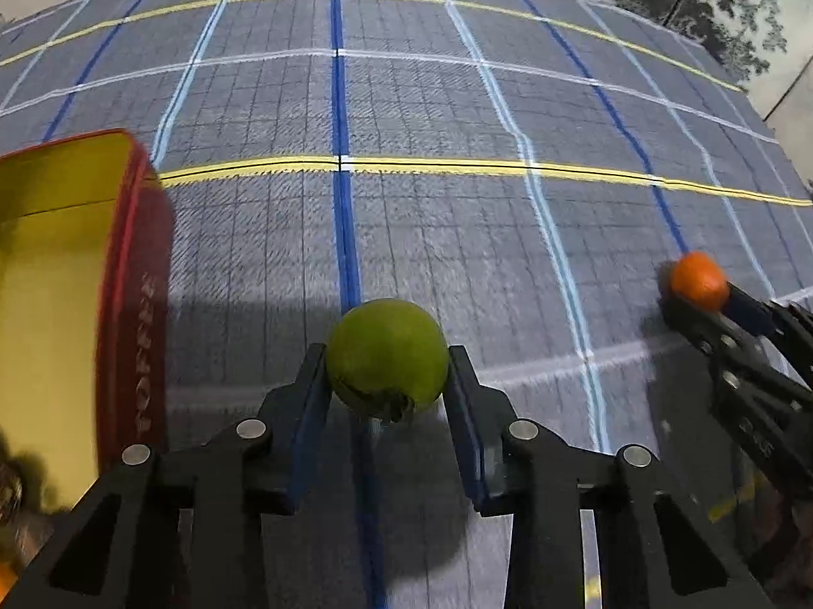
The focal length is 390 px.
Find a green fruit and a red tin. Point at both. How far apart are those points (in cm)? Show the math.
Green fruit: pixel (387, 362), depth ≈ 9.5 cm
Red tin: pixel (129, 307), depth ≈ 11.0 cm
Offset in the image plane ≈ 8.7 cm
Depth offset = 11.0 - 9.5 = 1.5 cm
Distance = √(offset in the image plane² + depth offset²) = √(8.7² + 1.5²) = 8.8 cm
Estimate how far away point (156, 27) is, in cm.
25.1
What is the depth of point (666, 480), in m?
0.050
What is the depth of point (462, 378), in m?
0.094
